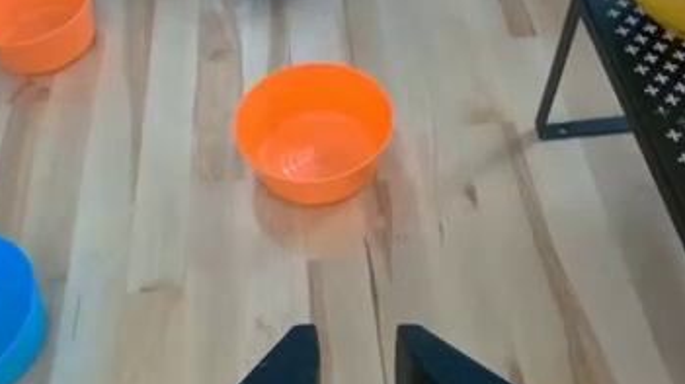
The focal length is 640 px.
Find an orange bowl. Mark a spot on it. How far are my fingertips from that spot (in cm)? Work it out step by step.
Where the fingertips would meet: at (372, 361), depth ≈ 10.9 cm
Orange bowl: at (317, 110), depth ≈ 51.4 cm
Ahead = object depth - fingertip depth = 51.4 - 10.9 = 40.5 cm
Right of the fingertips ≈ -0.5 cm
Down from the fingertips ≈ -13.4 cm
Total distance = sqrt(ahead^2 + right^2 + down^2) = sqrt(40.5^2 + (-0.5)^2 + (-13.4)^2) = 42.7 cm
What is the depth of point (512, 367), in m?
0.403
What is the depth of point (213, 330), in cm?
43.4
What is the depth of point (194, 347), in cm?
42.9
